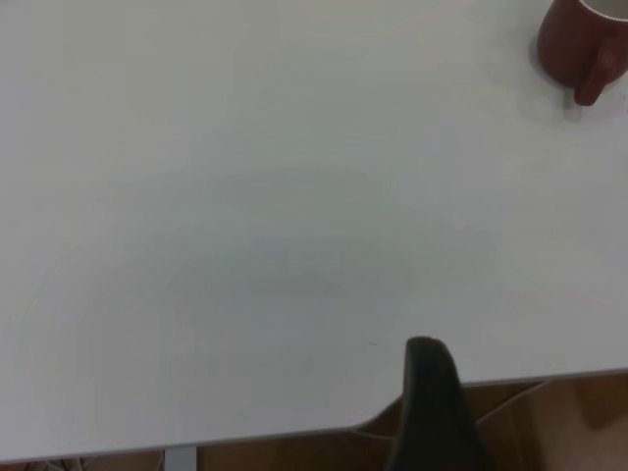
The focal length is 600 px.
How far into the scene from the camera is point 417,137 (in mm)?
562

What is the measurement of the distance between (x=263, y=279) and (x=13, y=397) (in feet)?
0.674

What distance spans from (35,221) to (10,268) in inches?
1.78

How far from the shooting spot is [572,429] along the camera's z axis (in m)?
1.204

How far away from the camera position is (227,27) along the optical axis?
0.618 metres

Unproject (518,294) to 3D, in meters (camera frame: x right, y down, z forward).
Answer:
(0.162, 0.043, 0.494)

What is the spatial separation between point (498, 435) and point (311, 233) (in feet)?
2.860

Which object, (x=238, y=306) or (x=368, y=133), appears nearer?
(x=238, y=306)

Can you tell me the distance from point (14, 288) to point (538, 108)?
49.3 centimetres

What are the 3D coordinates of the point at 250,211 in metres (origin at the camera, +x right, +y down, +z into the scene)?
(-0.061, -0.027, 0.524)

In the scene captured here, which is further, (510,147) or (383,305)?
(510,147)

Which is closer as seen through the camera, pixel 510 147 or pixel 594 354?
pixel 594 354

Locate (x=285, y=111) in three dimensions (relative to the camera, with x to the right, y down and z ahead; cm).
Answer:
(-3.4, -12.5, 57.3)

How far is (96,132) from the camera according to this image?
55.7cm

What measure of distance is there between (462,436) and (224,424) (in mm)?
382

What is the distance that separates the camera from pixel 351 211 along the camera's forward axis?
0.526 metres

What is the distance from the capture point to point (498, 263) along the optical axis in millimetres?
507

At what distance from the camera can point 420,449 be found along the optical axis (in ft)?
0.277

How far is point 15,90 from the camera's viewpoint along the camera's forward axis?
57.7 centimetres

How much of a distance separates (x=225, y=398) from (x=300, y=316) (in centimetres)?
8.6

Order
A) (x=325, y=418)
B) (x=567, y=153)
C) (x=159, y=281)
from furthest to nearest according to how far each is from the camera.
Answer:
(x=567, y=153)
(x=159, y=281)
(x=325, y=418)

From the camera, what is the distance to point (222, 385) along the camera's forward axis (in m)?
0.458

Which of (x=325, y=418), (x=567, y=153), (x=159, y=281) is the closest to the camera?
(x=325, y=418)
